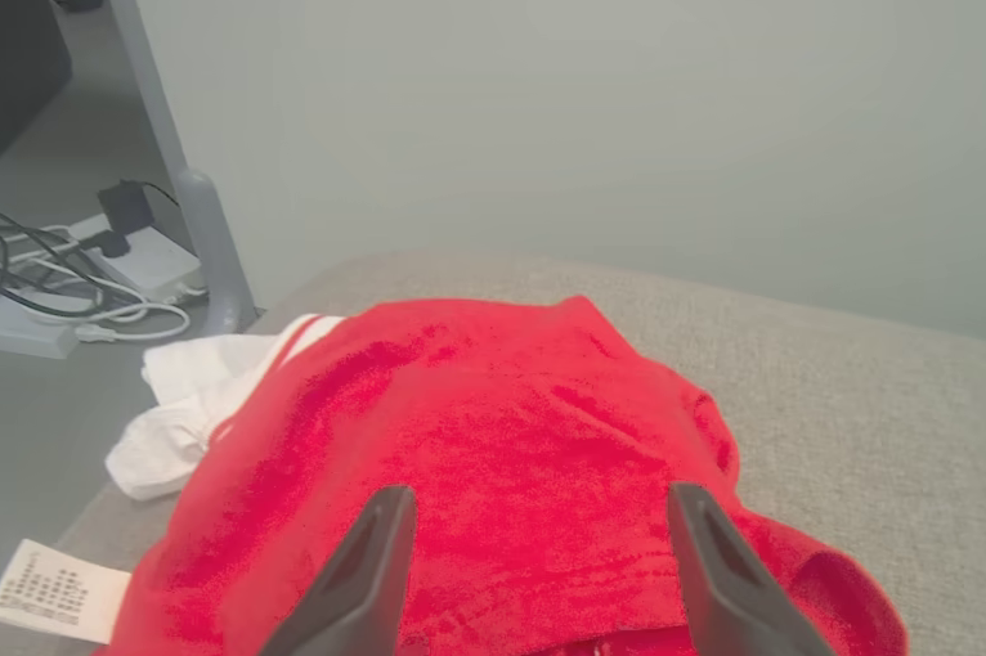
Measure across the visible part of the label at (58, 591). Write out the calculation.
True size ≈ 2.2 cm
Edge pixels: (45, 632), (70, 555)
Size in pixels = √((70 − 45)² + (632 − 555)²) = 81 px
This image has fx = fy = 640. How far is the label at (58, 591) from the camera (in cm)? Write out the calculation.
Depth = focal length × true size ÷ size in pixels = 640 × 2.2 ÷ 81 = 17.4 cm
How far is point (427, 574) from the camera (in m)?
0.14
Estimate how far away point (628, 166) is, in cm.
54.9
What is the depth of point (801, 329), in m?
0.32
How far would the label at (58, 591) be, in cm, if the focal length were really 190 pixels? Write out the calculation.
Depth = focal length × true size ÷ size in pixels = 190 × 2.2 ÷ 81 = 5.2 cm
